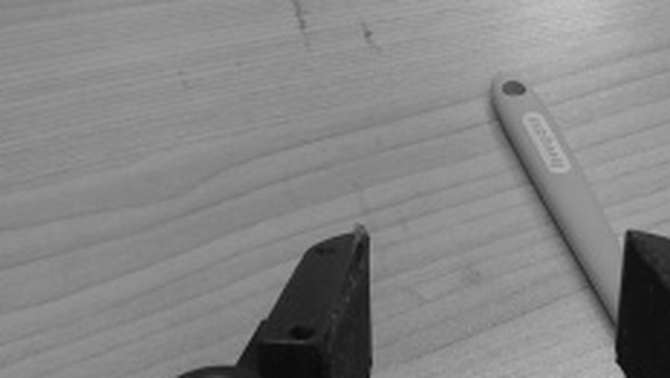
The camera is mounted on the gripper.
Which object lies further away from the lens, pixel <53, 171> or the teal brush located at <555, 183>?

pixel <53, 171>

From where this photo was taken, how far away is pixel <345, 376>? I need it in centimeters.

7.9

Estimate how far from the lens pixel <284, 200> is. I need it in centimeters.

18.5

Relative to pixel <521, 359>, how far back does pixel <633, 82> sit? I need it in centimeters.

5.5

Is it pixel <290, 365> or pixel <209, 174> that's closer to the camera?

pixel <290, 365>

